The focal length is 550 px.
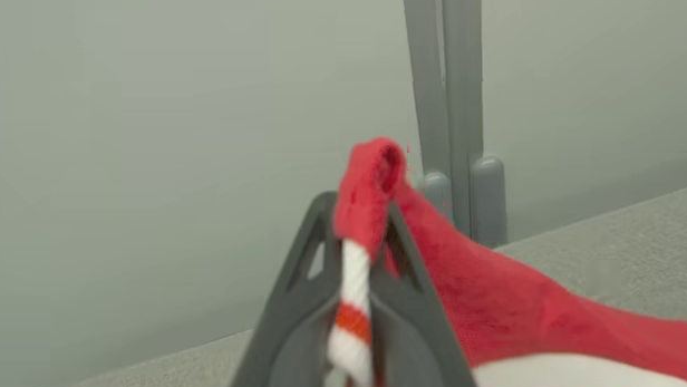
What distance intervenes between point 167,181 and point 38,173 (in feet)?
0.40

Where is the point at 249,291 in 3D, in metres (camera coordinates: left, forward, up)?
(0.115, 0.663, -0.119)

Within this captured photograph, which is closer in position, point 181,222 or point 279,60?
point 279,60

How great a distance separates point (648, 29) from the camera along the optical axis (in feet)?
1.92

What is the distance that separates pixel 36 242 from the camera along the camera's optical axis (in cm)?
56.3

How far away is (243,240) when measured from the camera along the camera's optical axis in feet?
2.04

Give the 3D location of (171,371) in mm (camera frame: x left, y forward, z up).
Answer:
(104, 330, -108)

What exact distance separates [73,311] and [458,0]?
54.2cm

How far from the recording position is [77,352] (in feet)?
2.16

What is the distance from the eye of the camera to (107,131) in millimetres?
515

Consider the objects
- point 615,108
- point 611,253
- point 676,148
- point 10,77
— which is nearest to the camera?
point 611,253

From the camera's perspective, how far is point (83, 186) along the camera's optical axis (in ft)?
1.77

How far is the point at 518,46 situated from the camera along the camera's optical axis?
0.56 meters

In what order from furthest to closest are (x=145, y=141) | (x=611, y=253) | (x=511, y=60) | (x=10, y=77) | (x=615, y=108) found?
1. (x=615, y=108)
2. (x=511, y=60)
3. (x=145, y=141)
4. (x=10, y=77)
5. (x=611, y=253)

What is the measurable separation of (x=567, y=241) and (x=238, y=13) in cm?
33.1

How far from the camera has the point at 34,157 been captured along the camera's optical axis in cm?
51.3

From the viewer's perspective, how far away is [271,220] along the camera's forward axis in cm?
61.4

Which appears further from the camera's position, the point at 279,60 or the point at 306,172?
the point at 306,172

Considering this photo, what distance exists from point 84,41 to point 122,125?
0.279 feet

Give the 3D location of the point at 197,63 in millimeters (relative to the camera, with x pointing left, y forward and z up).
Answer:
(135, 498, 121)

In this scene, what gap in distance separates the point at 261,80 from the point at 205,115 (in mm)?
65

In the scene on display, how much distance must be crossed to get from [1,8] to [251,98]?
8.73 inches

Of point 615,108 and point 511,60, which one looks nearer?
point 511,60
